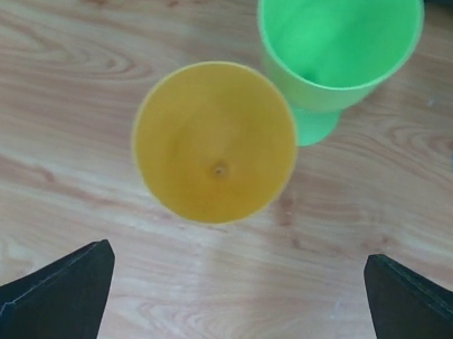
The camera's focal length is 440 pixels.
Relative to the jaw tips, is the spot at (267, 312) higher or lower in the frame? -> lower
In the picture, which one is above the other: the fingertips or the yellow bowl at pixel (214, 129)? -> the yellow bowl at pixel (214, 129)
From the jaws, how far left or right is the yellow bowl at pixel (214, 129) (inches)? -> 0.8 in to the left
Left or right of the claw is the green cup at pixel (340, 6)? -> right
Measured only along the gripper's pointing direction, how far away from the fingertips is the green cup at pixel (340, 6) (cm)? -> 19.8 cm
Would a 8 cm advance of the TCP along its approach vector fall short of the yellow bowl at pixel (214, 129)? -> yep
